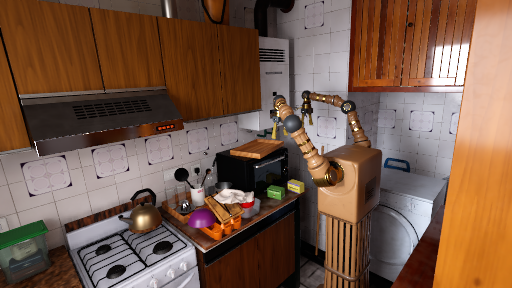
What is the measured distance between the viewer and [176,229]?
1.551 m

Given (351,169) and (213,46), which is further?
(213,46)

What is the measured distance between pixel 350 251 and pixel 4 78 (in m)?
1.771

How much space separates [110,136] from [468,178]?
124.4 centimetres

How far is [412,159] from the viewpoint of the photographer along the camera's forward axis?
2.369 m

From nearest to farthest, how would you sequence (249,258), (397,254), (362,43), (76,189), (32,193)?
1. (32,193)
2. (76,189)
3. (249,258)
4. (362,43)
5. (397,254)

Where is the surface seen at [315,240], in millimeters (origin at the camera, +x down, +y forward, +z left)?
(961, 2538, -592)

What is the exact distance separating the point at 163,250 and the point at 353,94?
1.748 meters

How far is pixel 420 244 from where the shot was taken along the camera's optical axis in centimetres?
129.4

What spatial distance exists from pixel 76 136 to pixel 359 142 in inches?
57.97

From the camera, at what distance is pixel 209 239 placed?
1.383 metres

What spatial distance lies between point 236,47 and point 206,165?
912 millimetres

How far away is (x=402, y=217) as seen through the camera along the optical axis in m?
1.890

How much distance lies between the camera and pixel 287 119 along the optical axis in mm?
1230

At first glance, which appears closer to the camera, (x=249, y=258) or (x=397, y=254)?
(x=249, y=258)

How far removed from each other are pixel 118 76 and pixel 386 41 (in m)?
1.648

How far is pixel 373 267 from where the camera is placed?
7.107 feet

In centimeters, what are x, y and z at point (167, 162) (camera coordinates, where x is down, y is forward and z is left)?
(12.9, 177.2, 61.5)

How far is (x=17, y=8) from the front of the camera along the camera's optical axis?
36.20 inches

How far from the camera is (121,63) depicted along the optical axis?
3.879 ft

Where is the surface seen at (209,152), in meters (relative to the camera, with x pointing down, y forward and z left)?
(0.067, 2.010, 0.367)

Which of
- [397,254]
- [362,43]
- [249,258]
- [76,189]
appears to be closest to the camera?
[76,189]

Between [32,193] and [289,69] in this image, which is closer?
[32,193]
